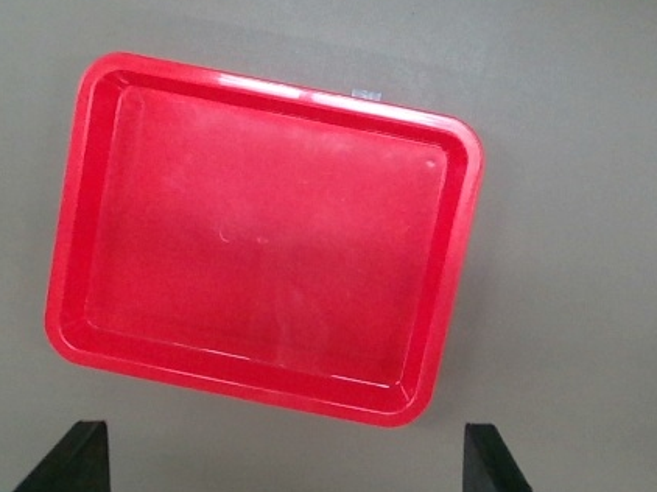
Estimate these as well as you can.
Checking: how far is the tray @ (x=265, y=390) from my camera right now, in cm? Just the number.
51.5
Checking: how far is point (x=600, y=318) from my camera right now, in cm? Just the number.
52.7
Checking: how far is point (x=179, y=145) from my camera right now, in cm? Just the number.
50.8
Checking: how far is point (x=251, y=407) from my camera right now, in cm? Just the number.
54.9
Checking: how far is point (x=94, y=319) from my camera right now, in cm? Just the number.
53.8
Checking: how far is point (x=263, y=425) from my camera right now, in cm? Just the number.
55.1
